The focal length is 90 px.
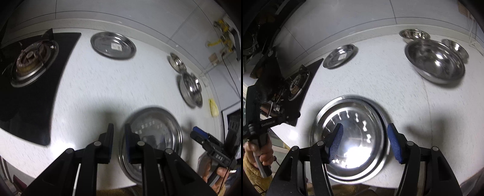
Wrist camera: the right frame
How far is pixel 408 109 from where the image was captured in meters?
0.168

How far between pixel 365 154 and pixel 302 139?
21.4 centimetres

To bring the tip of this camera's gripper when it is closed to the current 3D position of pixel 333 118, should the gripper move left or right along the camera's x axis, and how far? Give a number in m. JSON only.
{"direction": "left", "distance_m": 0.075}

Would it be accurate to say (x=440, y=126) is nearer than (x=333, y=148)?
No

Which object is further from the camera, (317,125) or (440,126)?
(317,125)

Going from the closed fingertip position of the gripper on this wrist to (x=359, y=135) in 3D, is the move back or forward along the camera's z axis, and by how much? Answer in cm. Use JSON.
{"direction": "forward", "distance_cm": 4.8}

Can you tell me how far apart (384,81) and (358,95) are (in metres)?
0.073

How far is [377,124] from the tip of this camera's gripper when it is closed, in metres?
0.049

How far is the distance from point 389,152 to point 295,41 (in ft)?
2.414

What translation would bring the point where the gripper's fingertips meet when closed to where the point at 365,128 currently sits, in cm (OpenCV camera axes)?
(0.1, 1.6, 5.1)

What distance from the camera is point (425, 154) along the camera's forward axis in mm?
60

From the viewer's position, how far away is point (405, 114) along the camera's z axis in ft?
0.543

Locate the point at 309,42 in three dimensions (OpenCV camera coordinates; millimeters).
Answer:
(-340, -367, 416)

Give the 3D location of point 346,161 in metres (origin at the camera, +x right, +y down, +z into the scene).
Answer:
(-0.035, 0.120, 0.158)

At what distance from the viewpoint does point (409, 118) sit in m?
0.159

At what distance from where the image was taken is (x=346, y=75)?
286 mm

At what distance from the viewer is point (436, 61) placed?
188 mm

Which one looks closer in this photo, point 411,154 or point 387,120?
point 411,154

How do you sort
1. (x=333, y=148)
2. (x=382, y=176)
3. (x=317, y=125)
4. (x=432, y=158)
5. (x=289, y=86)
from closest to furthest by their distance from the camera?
(x=432, y=158) → (x=333, y=148) → (x=382, y=176) → (x=317, y=125) → (x=289, y=86)

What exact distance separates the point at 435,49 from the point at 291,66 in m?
0.974

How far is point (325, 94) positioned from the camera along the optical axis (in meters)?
0.284

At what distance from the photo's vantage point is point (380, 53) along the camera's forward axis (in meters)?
0.286

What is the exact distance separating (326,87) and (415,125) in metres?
0.283

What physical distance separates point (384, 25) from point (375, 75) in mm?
300

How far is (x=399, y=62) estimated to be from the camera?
9.32 inches

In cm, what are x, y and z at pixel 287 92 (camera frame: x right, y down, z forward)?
(-49.8, -6.0, 45.1)

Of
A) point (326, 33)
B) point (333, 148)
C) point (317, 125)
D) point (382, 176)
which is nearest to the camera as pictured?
point (333, 148)
